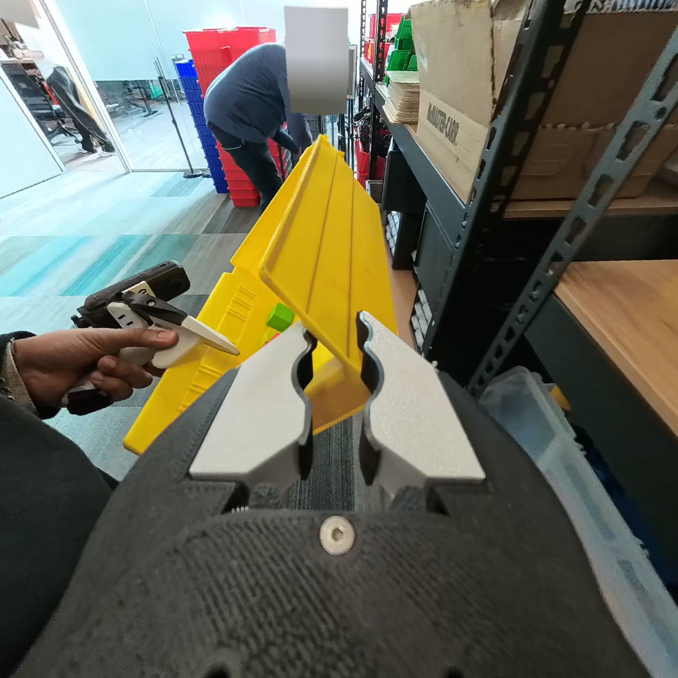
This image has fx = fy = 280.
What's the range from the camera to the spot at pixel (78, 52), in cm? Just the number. 310.4
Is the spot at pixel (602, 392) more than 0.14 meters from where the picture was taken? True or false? True.
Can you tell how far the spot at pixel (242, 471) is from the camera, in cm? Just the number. 6.4
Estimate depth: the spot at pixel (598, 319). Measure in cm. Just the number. 21.4
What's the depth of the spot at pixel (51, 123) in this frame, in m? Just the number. 4.401
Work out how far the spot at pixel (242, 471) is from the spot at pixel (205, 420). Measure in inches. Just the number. 0.9
